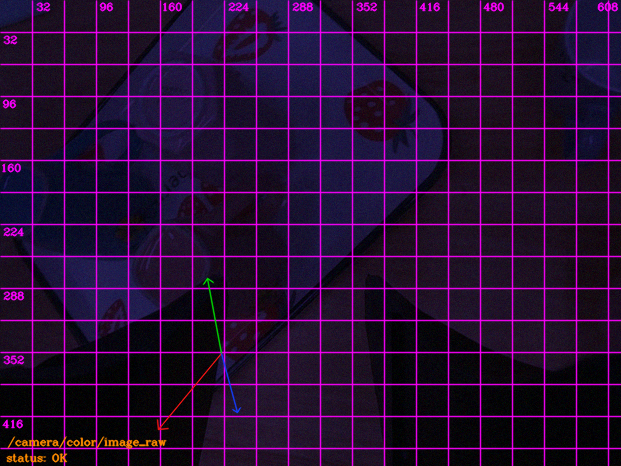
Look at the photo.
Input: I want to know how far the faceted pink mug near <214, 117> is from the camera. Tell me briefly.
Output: 24.3 centimeters or so.
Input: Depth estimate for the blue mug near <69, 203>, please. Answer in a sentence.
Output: I'd say 28.9 centimeters.
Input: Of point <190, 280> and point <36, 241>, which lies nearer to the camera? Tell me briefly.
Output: Point <190, 280>, by the look of it.
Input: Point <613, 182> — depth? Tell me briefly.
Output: Roughly 28.0 centimeters.
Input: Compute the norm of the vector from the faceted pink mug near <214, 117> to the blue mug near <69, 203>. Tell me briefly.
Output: Around 13.0 centimeters.
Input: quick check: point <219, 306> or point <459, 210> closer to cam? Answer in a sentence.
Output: Point <219, 306> sits closer.
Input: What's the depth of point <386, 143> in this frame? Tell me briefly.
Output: 32.1 centimeters, roughly.
